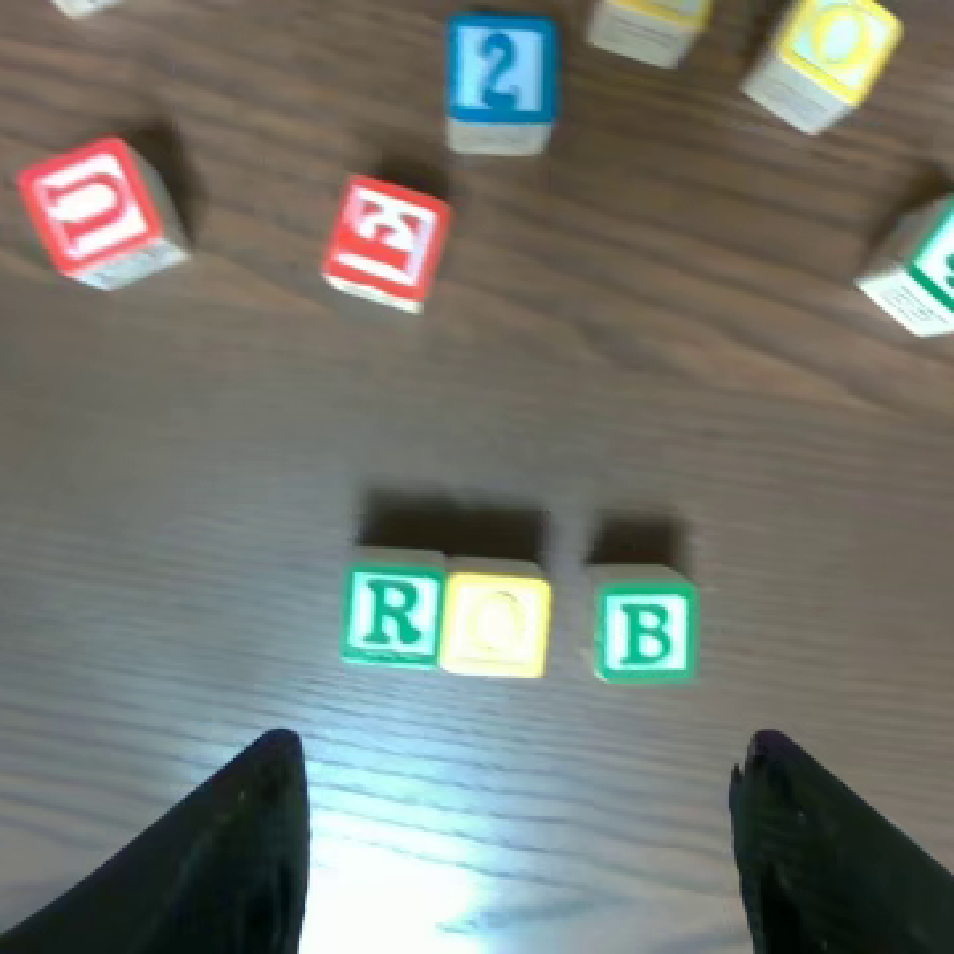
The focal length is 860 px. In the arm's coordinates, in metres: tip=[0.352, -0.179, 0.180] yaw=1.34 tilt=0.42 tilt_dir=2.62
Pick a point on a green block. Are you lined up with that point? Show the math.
Green block: pixel (393, 586)
Going straight down, the gripper lands at: (442, 559)
Offset right in the picture ≈ -0.015 m
Offset up in the picture ≈ -0.007 m
Picture right, in the arm's axes = (cos(yaw), sin(yaw)) = (cos(1.34), sin(1.34)) = (0.229, 0.973)
Picture up, in the arm's axes = (-sin(yaw), cos(yaw)) = (-0.973, 0.229)
Move = offset right * picture right + offset up * picture up = -0.015 * (0.229, 0.973) + (-0.007) * (-0.973, 0.229) = (0.003, -0.016) m
Target = tip + move = (0.352, -0.179) + (0.003, -0.016) = (0.355, -0.195) m
Length of the move = sqrt(0.003^2 + (-0.016)^2) = 0.016 m
Lined up (within 0.02 m)? 0.016 < 0.02, so yes
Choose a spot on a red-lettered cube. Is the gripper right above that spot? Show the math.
Red-lettered cube: pixel (99, 202)
Going straight down, the gripper lands at: (442, 559)
Offset right in the picture ≈ -0.096 m
Offset up in the picture ≈ 0.101 m
Picture right, in the arm's axes = (cos(yaw), sin(yaw)) = (cos(1.34), sin(1.34)) = (0.229, 0.973)
Picture up, in the arm's axes = (-sin(yaw), cos(yaw)) = (-0.973, 0.229)
Move = offset right * picture right + offset up * picture up = -0.096 * (0.229, 0.973) + 0.101 * (-0.973, 0.229) = (-0.120, -0.070) m
Target = tip + move = (0.352, -0.179) + (-0.120, -0.070) = (0.232, -0.249) m
Length of the move = sqrt((-0.120)^2 + (-0.070)^2) = 0.139 m
Lined up (within 0.02 m)? 0.139 >= 0.02, so no
